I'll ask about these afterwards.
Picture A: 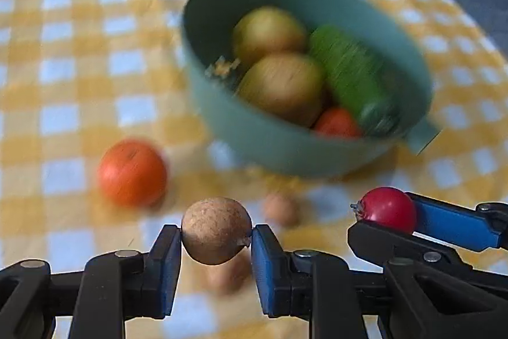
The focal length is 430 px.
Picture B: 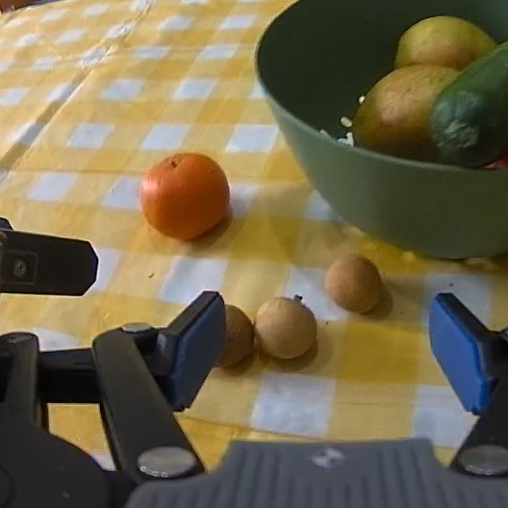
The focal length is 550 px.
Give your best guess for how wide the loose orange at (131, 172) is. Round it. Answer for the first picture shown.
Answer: 5 cm
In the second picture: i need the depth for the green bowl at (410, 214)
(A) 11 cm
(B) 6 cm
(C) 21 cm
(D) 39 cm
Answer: (C) 21 cm
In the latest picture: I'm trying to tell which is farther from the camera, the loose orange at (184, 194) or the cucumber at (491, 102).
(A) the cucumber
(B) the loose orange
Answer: (B) the loose orange
